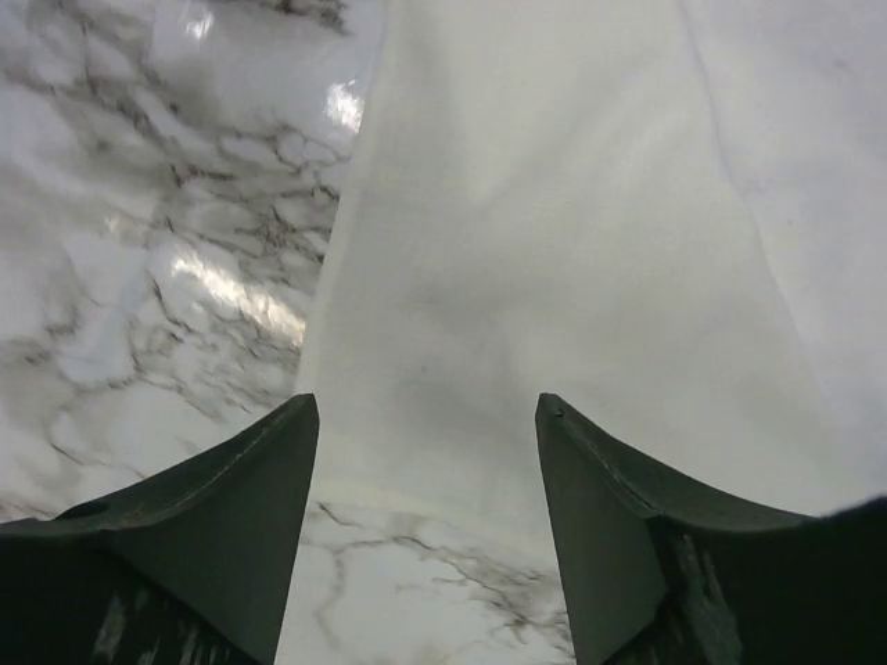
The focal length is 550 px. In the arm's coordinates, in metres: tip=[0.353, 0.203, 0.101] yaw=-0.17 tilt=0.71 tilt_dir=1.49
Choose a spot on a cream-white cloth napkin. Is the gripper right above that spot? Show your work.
Cream-white cloth napkin: at (614, 207)
Where the gripper would land: (448, 348)
Gap right in the image ≈ 0.067 m
Gap up in the image ≈ 0.058 m
Image right, in the arm's axes = (cos(yaw), sin(yaw)) = (cos(-0.17), sin(-0.17)) = (0.986, -0.169)
Image up, in the arm's axes = (-sin(yaw), cos(yaw)) = (0.169, 0.986)
Move = gap right * image right + gap up * image up = 0.067 * (0.986, -0.169) + 0.058 * (0.169, 0.986) = (0.076, 0.046) m
Goal = tip + move = (0.353, 0.203) + (0.076, 0.046) = (0.429, 0.249) m
Length of the move = sqrt(0.076^2 + 0.046^2) = 0.089 m
Lined up (within 0.02 m)? 0.089 >= 0.02, so no
